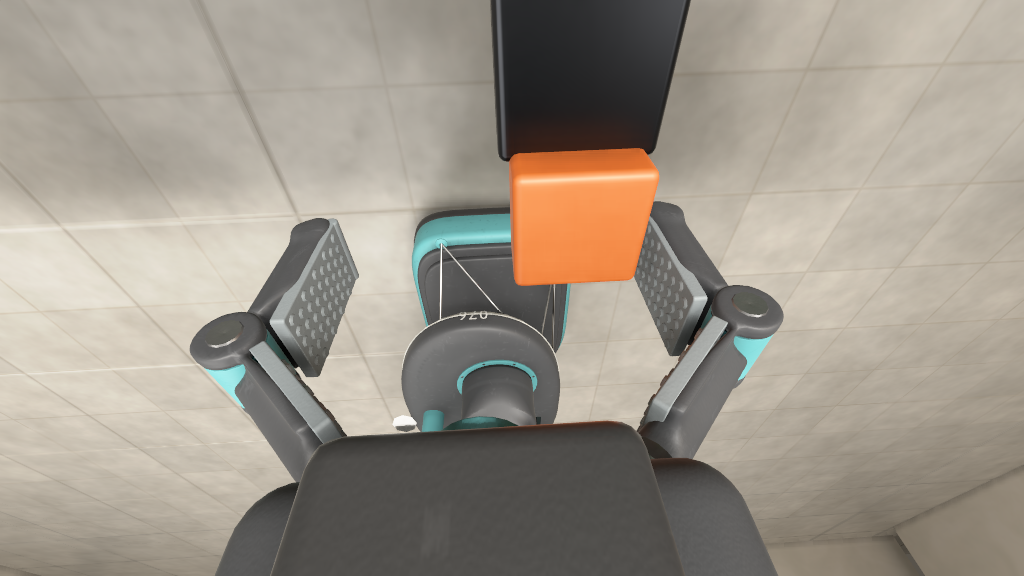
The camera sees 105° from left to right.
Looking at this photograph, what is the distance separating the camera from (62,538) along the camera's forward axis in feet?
8.560

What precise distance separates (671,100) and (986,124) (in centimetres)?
79.8

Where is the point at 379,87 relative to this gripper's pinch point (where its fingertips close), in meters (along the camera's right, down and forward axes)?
(-0.271, -0.404, 0.693)

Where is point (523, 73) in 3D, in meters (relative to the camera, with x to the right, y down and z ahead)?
(0.002, -0.040, 0.074)

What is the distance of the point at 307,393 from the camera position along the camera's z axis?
80 millimetres

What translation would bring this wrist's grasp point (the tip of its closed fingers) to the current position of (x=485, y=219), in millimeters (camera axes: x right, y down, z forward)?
(-58, -153, 842)

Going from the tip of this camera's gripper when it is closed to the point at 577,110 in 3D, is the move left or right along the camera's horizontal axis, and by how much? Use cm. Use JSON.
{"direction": "right", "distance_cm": 2.0}

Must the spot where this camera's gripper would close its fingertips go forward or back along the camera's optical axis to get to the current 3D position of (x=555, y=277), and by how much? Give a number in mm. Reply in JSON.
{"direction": "back", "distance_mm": 40}

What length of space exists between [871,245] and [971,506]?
11.015 feet

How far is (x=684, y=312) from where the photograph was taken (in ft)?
0.334

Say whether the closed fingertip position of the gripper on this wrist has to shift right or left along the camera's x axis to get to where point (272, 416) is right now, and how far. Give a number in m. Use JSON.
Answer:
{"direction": "left", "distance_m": 0.043}

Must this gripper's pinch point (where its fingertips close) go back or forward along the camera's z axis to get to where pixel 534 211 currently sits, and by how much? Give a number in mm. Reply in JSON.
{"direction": "back", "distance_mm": 53}

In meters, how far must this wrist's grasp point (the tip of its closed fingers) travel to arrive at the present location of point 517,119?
0.059

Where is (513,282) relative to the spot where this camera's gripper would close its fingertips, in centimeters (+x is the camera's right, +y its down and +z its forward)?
(1.1, 0.3, 85.3)

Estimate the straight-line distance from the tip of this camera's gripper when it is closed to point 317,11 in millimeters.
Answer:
855

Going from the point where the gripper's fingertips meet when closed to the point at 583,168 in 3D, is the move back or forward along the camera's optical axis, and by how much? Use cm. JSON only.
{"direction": "back", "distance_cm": 5.6}

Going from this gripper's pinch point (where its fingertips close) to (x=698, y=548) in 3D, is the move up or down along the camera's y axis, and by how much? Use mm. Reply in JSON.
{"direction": "down", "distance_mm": 48}

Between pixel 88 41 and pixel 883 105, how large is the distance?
166.6 centimetres

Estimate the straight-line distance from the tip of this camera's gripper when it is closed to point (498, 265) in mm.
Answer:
813

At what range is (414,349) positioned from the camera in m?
0.796
